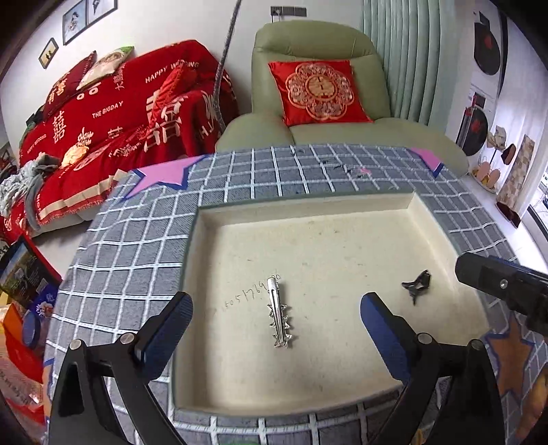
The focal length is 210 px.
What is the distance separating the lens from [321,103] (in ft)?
2.532

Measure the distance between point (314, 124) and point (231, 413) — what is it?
3.045 feet

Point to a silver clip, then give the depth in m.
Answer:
(280, 315), 0.172 m

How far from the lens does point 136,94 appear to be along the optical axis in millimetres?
935

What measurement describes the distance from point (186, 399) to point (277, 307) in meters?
0.112

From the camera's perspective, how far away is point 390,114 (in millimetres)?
956

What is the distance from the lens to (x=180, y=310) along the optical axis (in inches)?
3.56

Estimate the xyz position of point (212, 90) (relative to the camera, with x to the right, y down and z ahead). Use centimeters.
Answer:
(-32.7, -74.2, 87.3)

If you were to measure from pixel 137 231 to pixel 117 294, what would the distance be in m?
0.102

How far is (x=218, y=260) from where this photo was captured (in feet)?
0.727

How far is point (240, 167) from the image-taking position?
1.164ft

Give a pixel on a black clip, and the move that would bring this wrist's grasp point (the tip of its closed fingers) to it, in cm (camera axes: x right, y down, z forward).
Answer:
[417, 284], offset (14.5, 1.7, 4.6)

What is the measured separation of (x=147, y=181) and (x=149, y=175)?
23 mm

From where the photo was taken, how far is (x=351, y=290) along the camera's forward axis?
18.9 centimetres

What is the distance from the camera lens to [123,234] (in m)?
0.256

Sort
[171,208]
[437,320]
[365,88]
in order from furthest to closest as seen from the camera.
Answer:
1. [365,88]
2. [171,208]
3. [437,320]

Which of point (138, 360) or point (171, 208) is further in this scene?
point (171, 208)

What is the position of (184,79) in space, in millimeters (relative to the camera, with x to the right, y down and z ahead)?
(-419, -705, 705)

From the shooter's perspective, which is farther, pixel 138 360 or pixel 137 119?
pixel 137 119
